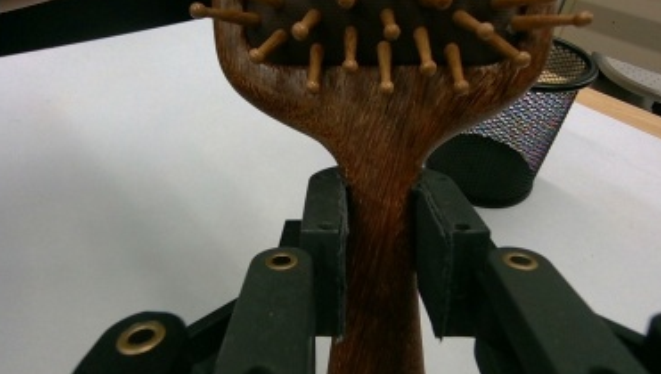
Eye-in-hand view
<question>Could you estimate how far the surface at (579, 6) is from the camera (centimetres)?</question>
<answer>120.3 cm.</answer>
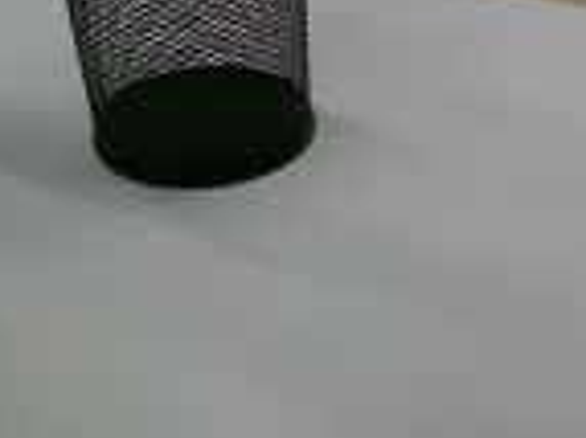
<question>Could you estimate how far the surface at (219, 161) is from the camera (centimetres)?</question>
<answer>30.3 cm.</answer>
